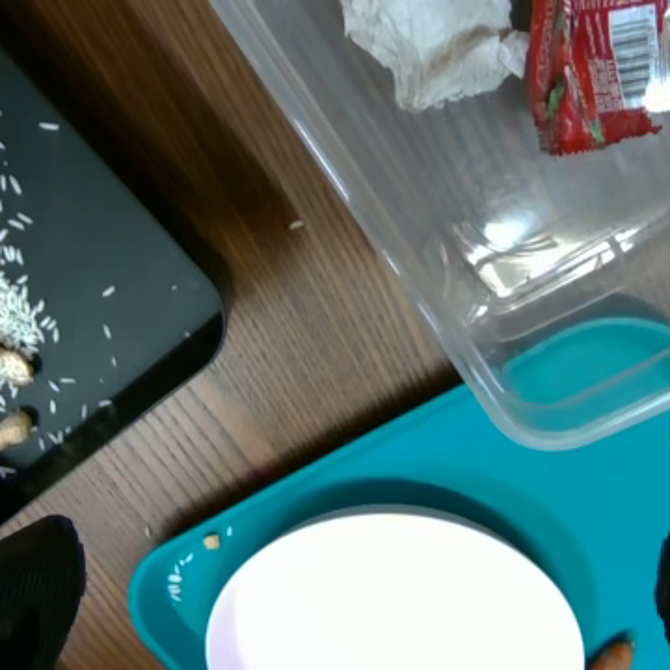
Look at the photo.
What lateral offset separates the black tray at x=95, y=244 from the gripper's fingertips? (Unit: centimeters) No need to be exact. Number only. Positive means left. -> +12
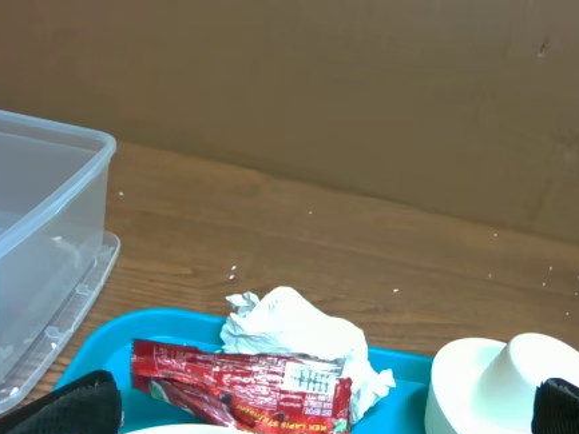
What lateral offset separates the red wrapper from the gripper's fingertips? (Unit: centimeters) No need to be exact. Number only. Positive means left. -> +3
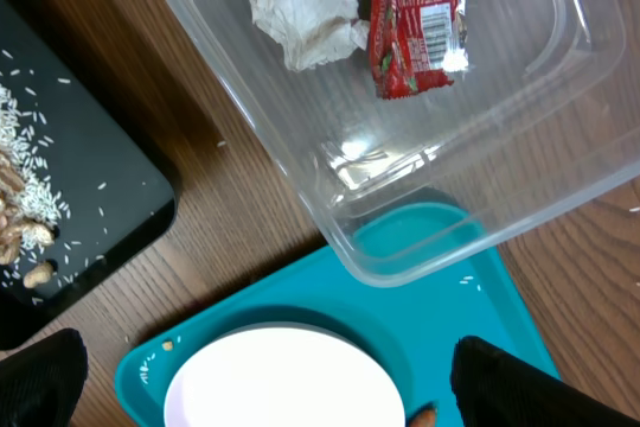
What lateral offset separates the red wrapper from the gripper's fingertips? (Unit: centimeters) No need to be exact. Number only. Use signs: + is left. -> -8
